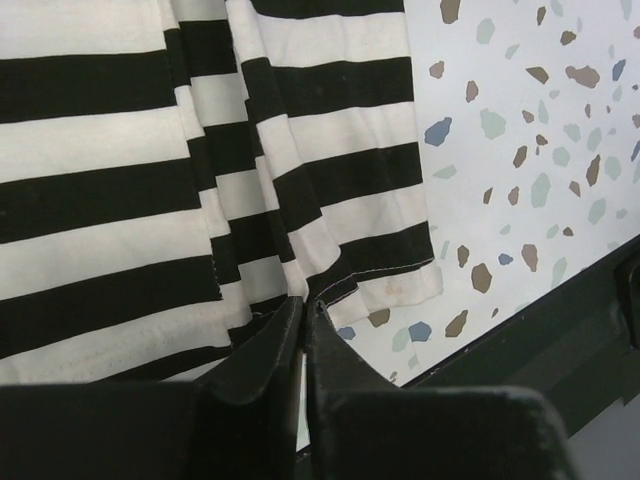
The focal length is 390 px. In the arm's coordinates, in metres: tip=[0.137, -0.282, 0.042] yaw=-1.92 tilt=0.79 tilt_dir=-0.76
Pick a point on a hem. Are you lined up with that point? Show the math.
Hem: at (348, 284)
Where the gripper would land if lowered vertically: (284, 291)
Gap right in the picture ≈ 0.022 m
Gap up in the picture ≈ 0.005 m
Picture right, in the arm's axes = (cos(yaw), sin(yaw)) = (cos(-1.92), sin(-1.92)) = (-0.342, -0.940)
Picture up, in the arm's axes = (-sin(yaw), cos(yaw)) = (0.940, -0.342)
Move = gap right × picture right + gap up × picture up = 0.022 × (-0.342, -0.940) + 0.005 × (0.940, -0.342) = (-0.003, -0.022) m
Goal = tip + move = (0.137, -0.282) + (-0.003, -0.022) = (0.134, -0.304) m
Length of the move = √((-0.003)² + (-0.022)²) = 0.022 m
Lined up (within 0.02 m)? 0.022 ≥ 0.02, so no
